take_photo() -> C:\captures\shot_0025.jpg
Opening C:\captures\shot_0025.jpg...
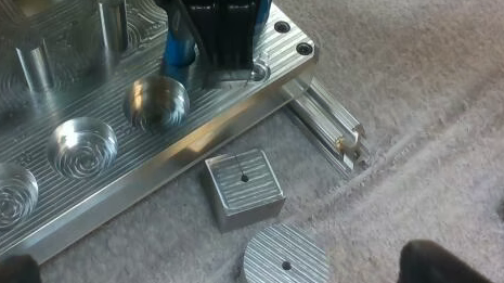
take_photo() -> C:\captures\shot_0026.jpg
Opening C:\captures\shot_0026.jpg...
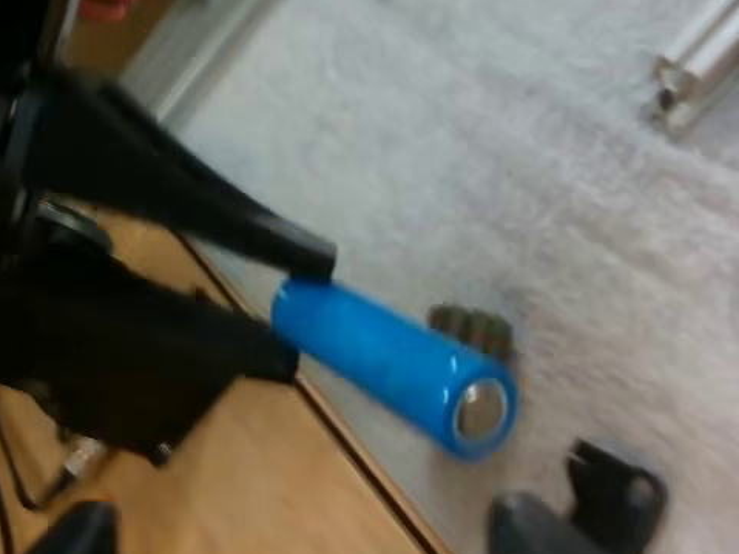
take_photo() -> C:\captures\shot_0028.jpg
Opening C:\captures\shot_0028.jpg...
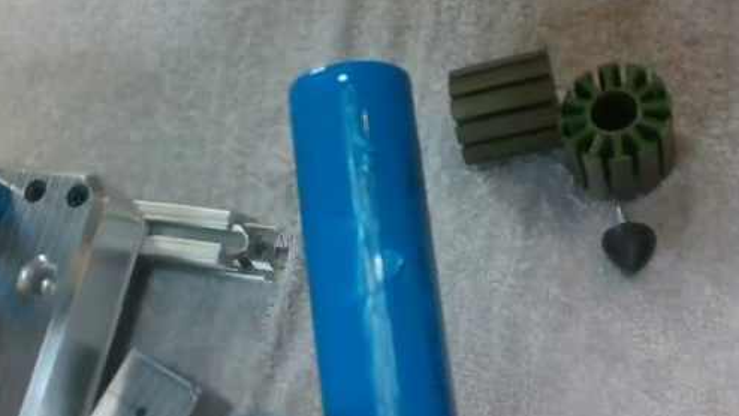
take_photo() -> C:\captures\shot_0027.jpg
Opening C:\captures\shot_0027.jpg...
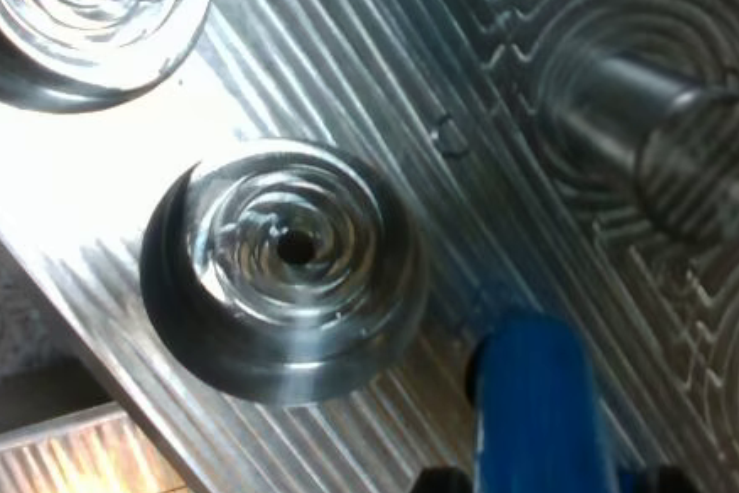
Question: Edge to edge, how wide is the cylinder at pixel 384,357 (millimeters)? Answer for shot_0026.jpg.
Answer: 17

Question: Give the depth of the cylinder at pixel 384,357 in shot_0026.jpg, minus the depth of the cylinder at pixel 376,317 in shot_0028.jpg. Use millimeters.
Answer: 83

